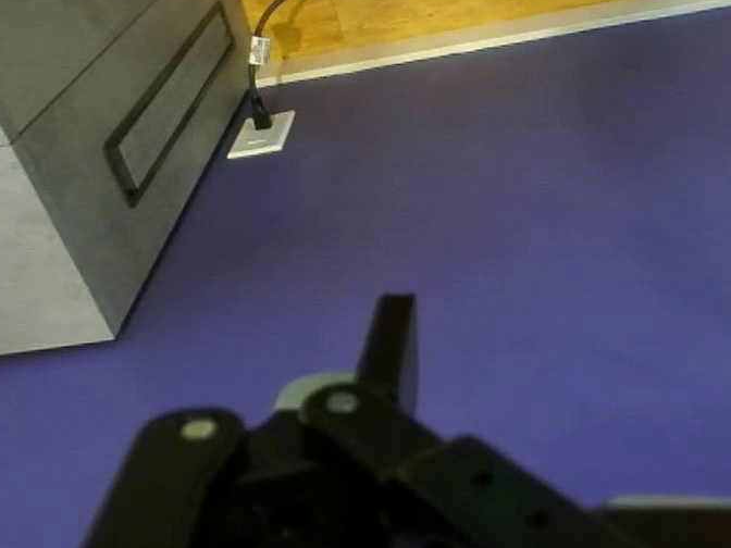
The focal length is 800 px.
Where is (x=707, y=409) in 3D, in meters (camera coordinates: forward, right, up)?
(0.570, 0.254, -0.102)

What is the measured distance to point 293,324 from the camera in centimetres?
80.5

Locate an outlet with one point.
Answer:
[260,141]

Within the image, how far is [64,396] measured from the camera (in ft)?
2.641

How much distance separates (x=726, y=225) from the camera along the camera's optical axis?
2.462ft

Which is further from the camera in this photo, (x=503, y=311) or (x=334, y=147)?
(x=334, y=147)

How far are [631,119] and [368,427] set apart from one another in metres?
0.966

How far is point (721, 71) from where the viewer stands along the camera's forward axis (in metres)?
1.049

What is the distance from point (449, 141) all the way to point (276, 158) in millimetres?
254

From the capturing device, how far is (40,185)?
0.762 metres

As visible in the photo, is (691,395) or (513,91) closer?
(691,395)

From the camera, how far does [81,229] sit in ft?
2.683

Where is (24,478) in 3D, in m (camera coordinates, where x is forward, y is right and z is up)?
(0.722, -0.280, -0.170)

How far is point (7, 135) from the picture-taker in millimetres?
726

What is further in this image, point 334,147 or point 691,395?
point 334,147

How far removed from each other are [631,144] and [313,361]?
476 millimetres

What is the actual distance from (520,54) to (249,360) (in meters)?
0.754

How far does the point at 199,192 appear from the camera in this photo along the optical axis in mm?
1116
